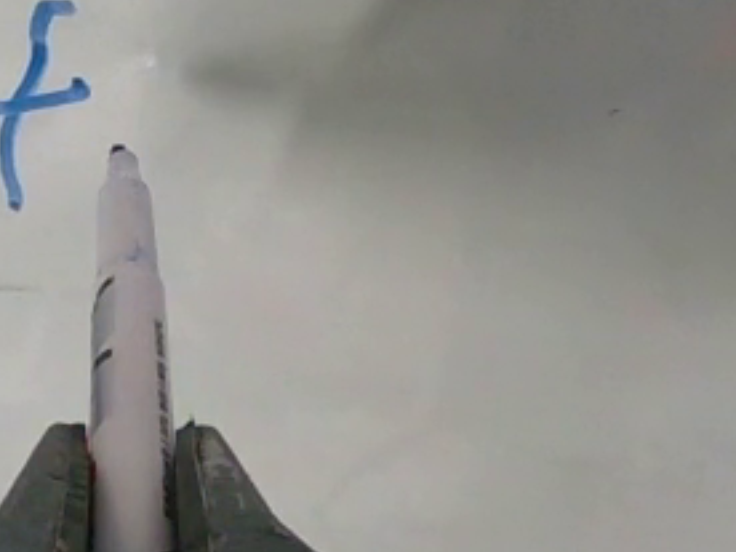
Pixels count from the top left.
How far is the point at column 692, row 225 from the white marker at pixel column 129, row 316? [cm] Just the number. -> 10.8
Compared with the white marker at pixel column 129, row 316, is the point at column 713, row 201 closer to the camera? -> No
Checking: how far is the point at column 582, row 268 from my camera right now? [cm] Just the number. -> 22.2
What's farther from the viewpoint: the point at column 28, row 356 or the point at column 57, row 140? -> point at column 28, row 356
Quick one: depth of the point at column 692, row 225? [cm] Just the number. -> 21.3
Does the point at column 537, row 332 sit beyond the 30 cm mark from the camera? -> No
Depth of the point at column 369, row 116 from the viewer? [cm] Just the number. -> 20.2
